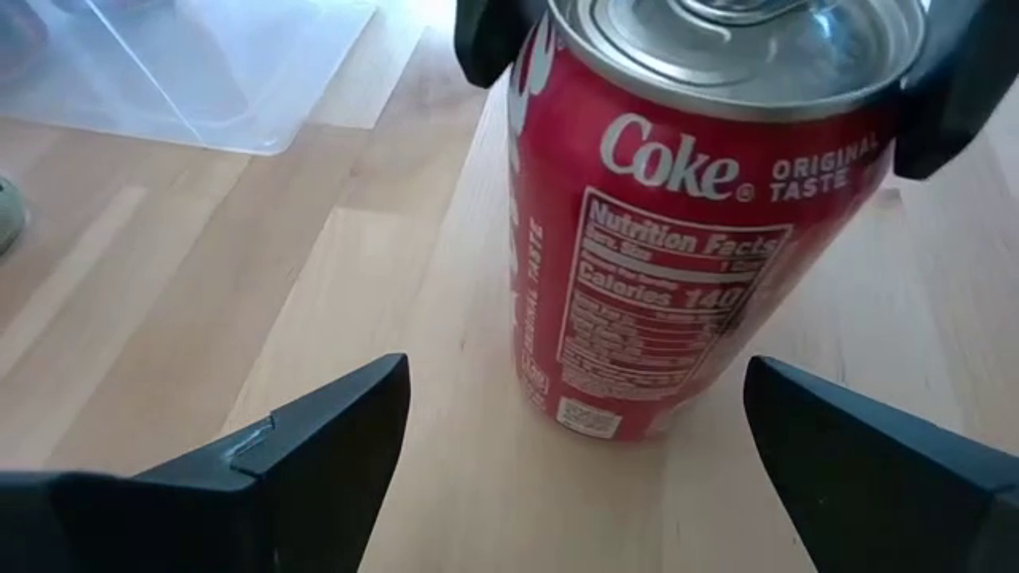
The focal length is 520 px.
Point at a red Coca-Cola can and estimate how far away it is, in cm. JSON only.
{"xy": [706, 109], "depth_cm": 6.8}
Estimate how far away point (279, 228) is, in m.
0.208
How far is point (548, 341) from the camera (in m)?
0.120
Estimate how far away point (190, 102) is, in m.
0.250
